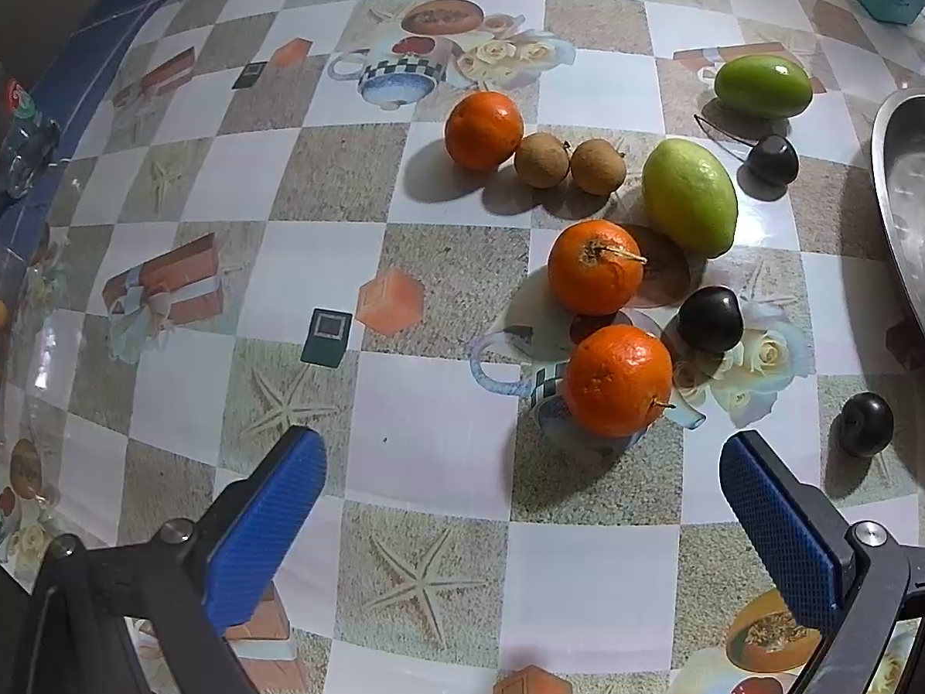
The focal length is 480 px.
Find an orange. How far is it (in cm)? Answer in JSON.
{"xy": [619, 376], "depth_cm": 14.7}
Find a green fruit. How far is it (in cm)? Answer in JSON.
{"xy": [688, 191], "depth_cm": 17.7}
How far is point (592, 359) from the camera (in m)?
0.152
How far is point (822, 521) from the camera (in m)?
0.067
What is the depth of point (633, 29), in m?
0.259
